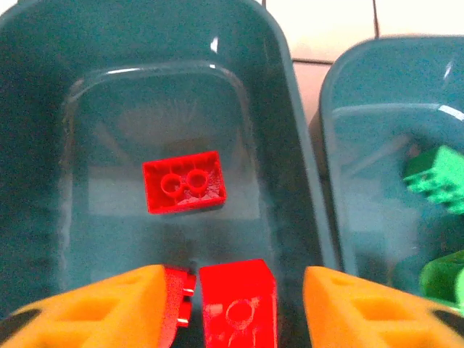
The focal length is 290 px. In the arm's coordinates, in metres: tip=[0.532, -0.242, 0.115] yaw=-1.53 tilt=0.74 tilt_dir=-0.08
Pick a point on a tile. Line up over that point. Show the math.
Tile: at (320, 32)
Spot straight below the gripper: (222, 271)
Error right in the image: about 0.084 m
Error up in the image: about 0.190 m
Image right, in the arm's axes = (cos(yaw), sin(yaw)) = (cos(-1.53), sin(-1.53)) = (0.041, -0.999)
Image up, in the arm's axes = (-sin(yaw), cos(yaw)) = (0.999, 0.041)
Move = error right * image right + error up * image up = 0.084 * (0.041, -0.999) + 0.190 * (0.999, 0.041) = (0.193, -0.076) m
New position = tip + move = (0.532, -0.242) + (0.193, -0.076) = (0.725, -0.318) m
Length of the move = sqrt(0.193^2 + (-0.076)^2) = 0.207 m
Already lined up (within 0.02 m)? 0.207 >= 0.02, so no
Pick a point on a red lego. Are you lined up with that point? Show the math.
Red lego: at (185, 183)
Spot straight below the gripper: (222, 271)
Error right in the image: about -0.022 m
Error up in the image: about 0.051 m
Image right, in the arm's axes = (cos(yaw), sin(yaw)) = (cos(-1.53), sin(-1.53)) = (0.041, -0.999)
Image up, in the arm's axes = (-sin(yaw), cos(yaw)) = (0.999, 0.041)
Move = error right * image right + error up * image up = -0.022 * (0.041, -0.999) + 0.051 * (0.999, 0.041) = (0.050, 0.024) m
New position = tip + move = (0.532, -0.242) + (0.050, 0.024) = (0.582, -0.218) m
Length of the move = sqrt(0.050^2 + 0.024^2) = 0.055 m
Lined up (within 0.02 m)? 0.055 >= 0.02, so no
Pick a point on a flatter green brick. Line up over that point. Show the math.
Flatter green brick: at (433, 174)
Spot straight below the gripper: (222, 271)
Error right in the image: about 0.138 m
Error up in the image: about 0.058 m
Image right, in the arm's axes = (cos(yaw), sin(yaw)) = (cos(-1.53), sin(-1.53)) = (0.041, -0.999)
Image up, in the arm's axes = (-sin(yaw), cos(yaw)) = (0.999, 0.041)
Move = error right * image right + error up * image up = 0.138 * (0.041, -0.999) + 0.058 * (0.999, 0.041) = (0.064, -0.135) m
New position = tip + move = (0.532, -0.242) + (0.064, -0.135) = (0.596, -0.377) m
Length of the move = sqrt(0.064^2 + (-0.135)^2) = 0.149 m
Already lined up (within 0.02 m)? 0.149 >= 0.02, so no
